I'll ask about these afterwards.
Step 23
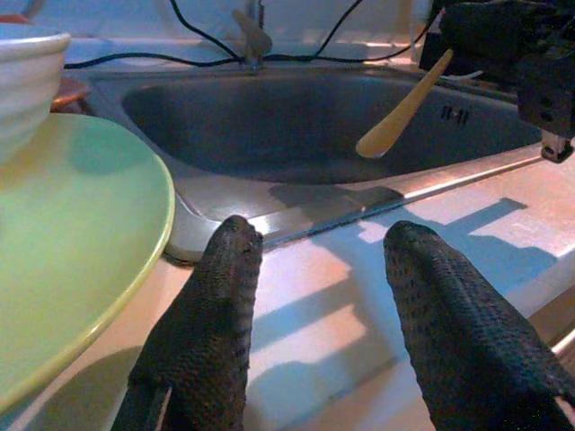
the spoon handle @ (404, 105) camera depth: 210 millimetres.
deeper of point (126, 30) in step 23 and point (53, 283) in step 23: Point (126, 30) in step 23.
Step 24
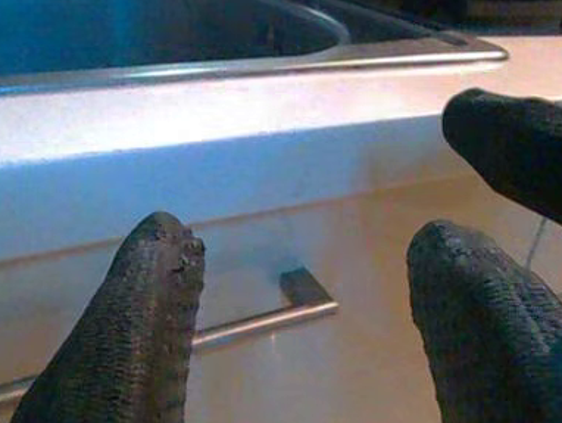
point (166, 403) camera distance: 70 millimetres.
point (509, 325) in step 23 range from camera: 61 millimetres.
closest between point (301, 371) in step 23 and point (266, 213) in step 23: Point (301, 371) in step 23.
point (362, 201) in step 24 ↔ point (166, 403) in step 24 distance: 206 millimetres.
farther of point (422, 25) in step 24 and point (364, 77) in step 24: Point (422, 25) in step 24.
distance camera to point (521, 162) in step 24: 179 millimetres.
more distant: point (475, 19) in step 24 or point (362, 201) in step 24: Point (475, 19) in step 24.
